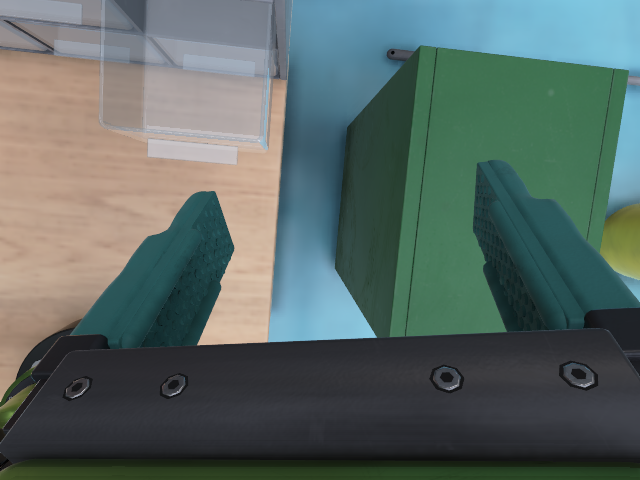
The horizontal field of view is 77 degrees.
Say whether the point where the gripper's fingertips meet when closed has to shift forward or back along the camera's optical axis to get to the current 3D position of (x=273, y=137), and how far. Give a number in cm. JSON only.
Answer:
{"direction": "forward", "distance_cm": 33.9}

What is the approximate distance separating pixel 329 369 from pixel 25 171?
21.66 inches

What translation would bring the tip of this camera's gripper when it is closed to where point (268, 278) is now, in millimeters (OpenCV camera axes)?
(-75, 61, 359)

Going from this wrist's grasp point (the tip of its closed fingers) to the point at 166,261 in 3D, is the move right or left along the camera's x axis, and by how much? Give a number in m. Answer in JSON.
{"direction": "left", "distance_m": 0.054}

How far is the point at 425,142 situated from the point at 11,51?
499 millimetres

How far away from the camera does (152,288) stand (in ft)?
0.350

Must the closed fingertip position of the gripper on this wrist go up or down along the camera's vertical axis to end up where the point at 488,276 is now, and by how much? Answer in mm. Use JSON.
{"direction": "down", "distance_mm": 23}

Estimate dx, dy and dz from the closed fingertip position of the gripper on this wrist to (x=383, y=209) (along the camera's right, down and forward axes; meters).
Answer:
(0.089, -0.035, 0.465)

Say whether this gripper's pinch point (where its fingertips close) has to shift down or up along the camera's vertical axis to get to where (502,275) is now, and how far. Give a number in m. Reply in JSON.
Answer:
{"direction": "down", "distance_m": 0.022}

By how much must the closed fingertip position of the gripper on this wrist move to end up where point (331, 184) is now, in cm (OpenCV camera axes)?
(2.3, -14.4, 96.9)

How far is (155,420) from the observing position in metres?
0.061

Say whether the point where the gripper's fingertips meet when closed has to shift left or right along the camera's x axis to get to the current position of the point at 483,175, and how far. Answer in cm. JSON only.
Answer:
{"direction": "right", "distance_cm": 4.4}

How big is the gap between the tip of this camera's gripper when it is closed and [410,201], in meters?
0.380

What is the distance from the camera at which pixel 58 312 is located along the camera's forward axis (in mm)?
497

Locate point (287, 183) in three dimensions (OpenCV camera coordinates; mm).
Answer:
(-90, -157, 1112)

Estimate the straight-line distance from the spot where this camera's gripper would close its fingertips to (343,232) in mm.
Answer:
875

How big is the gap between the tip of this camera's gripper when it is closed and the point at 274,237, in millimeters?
361

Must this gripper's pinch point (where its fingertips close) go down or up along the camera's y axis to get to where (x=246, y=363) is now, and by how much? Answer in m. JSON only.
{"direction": "down", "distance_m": 0.032}

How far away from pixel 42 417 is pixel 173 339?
49 millimetres

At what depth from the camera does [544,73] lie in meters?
0.509
